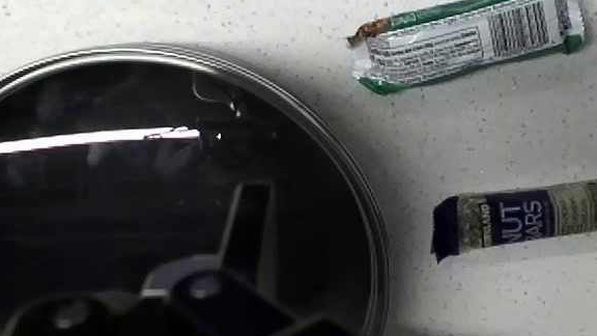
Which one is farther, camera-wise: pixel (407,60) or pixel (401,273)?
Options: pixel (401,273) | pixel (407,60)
pixel (401,273)
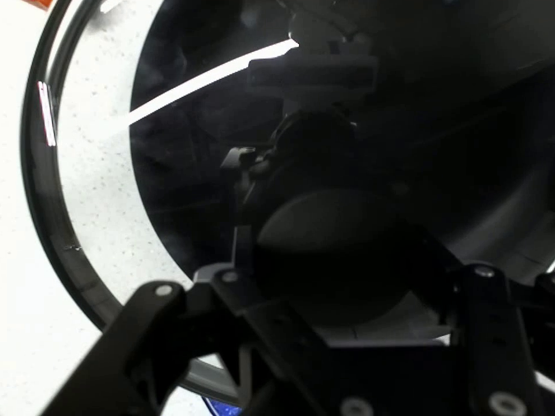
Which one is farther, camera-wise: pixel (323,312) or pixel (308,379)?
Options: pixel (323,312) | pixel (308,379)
pixel (323,312)
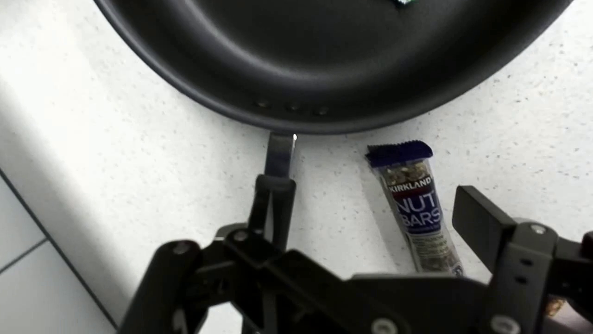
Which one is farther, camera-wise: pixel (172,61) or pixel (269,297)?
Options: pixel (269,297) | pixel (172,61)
pixel (172,61)
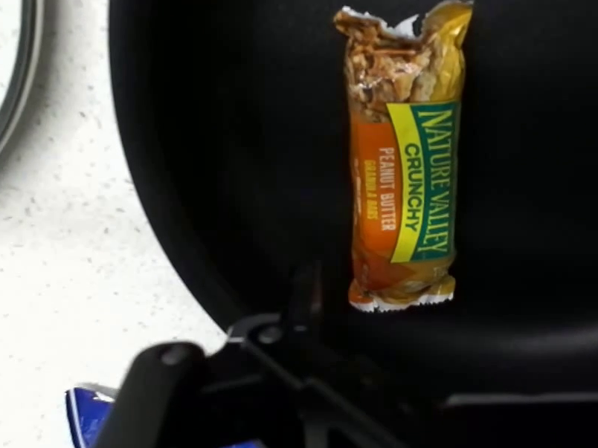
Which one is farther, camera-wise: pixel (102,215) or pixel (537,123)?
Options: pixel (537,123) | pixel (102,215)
pixel (102,215)
